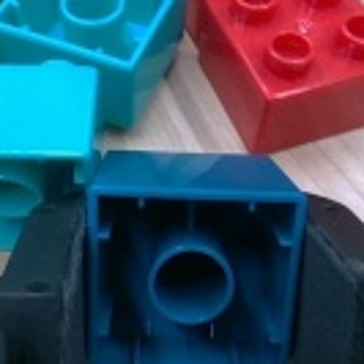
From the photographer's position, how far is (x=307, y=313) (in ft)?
0.262

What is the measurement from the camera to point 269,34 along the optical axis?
0.123 meters

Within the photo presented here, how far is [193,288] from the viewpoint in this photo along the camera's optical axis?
8.6cm

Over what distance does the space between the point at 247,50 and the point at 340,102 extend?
0.071 feet

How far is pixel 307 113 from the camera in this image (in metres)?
0.122

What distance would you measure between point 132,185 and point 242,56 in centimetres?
5.0

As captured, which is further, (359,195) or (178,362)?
(359,195)

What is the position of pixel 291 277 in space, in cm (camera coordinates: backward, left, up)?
(-8.0, -1.4, -1.3)

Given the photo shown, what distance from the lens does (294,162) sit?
12.9 centimetres

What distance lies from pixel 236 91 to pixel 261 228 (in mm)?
49

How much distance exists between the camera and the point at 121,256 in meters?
0.090

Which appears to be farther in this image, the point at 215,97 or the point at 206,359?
the point at 215,97

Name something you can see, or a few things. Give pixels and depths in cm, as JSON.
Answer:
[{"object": "dark blue block", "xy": [195, 280], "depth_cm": 8.7}]

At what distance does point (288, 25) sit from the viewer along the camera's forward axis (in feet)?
0.411

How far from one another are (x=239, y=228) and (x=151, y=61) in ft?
0.160

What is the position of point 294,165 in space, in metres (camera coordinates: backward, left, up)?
(-0.129, -0.023, 0.003)

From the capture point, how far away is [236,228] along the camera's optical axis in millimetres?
86
